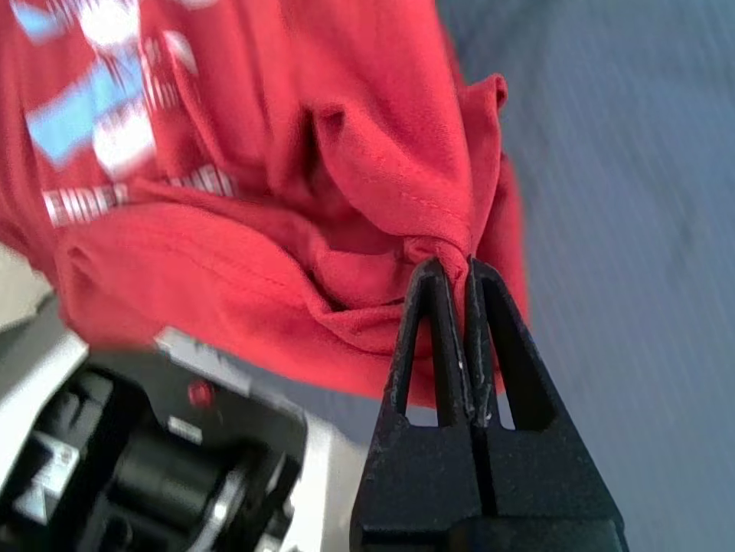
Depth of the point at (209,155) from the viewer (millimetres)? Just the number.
202
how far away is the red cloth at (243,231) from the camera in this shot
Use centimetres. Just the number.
18.0
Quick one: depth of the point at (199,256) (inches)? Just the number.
7.2
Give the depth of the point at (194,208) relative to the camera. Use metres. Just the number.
0.189
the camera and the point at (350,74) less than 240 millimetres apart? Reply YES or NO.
YES
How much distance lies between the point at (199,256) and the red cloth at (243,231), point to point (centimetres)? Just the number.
1.9
